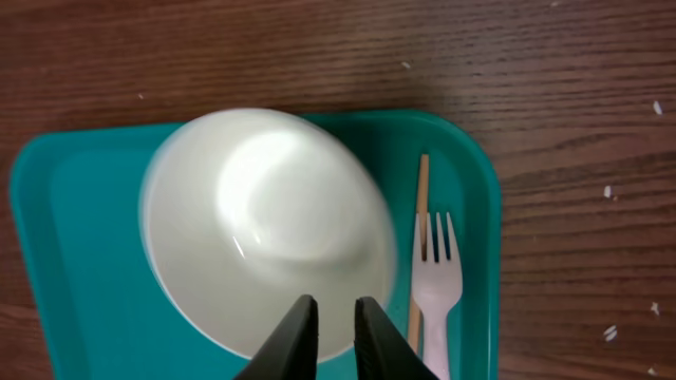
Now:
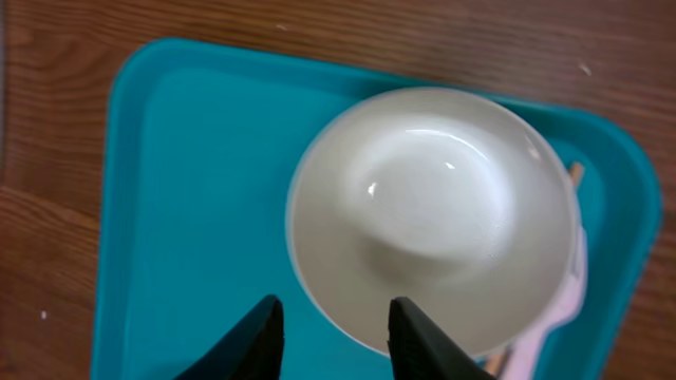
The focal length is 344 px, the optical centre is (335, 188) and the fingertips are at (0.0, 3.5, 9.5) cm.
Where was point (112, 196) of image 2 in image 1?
[40, 287]
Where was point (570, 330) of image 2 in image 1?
[467, 310]
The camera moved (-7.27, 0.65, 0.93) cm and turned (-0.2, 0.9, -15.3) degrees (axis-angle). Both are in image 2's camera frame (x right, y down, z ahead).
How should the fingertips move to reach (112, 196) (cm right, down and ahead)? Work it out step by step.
In image 1: (40, 287)
Lens distortion: small
Corrected for the turn = (40, 287) rotated by (0.2, -0.9, 15.3) degrees = (15, 204)
Disparity in x = 15 - 112 = -97 px
Pixels from centre = 15 - 335 = -320 px
Depth = (focal length * move right - pixels from centre * move ahead) / disparity = (344 * (-7.27) - (-320) * 0.93) / (-97) = (-2500.88 - (-297.6)) / (-97) = -2203.28 / (-97) = 22.7 cm
Right of the camera ≈ -14.9 cm
Down from the camera ≈ 0.6 cm
Offset = (right, down, depth) - fingertips = (-14.9, 0.6, 22.7) - (0.0, 3.5, 9.5) = (-14.9, -2.9, 13.2) cm
Would the fingertips close on that exact spot? no
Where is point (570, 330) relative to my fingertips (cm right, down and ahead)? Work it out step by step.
In image 1: (467, 310)
Lens distortion: small
Corrected for the turn = (467, 310) rotated by (0.2, -0.9, 15.3) degrees = (424, 338)
Disparity in x = 424 - 570 = -146 px
Pixels from centre = 424 - 335 = 89 px
Depth = (focal length * move right - pixels from centre * move ahead) / disparity = (344 * (-7.27) - 89 * 0.93) / (-146) = (-2500.88 - 82.77) / (-146) = -2583.65 / (-146) = 17.7 cm
Right of the camera ≈ 12.3 cm
Down from the camera ≈ 7.4 cm
Offset = (right, down, depth) - fingertips = (12.3, 7.4, 17.7) - (0.0, 3.5, 9.5) = (12.3, 3.9, 8.2) cm
Would the fingertips close on that exact spot? no
